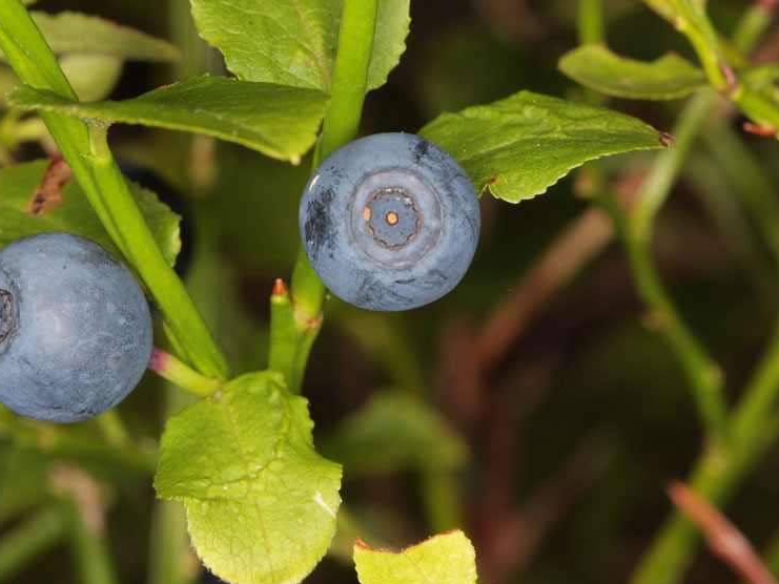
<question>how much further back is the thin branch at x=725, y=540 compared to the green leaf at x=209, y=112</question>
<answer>3.1 centimetres</answer>
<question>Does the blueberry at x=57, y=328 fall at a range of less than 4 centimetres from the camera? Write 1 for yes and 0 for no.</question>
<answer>0</answer>
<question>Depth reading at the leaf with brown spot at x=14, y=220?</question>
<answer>7.4 centimetres</answer>
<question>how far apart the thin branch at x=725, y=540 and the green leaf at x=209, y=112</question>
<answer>4.8 centimetres</answer>
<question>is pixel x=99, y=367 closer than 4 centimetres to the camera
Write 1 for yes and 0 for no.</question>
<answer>0</answer>
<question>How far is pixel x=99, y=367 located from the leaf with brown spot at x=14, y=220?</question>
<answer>1.1 centimetres</answer>
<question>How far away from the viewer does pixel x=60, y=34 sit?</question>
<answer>8.1 centimetres</answer>
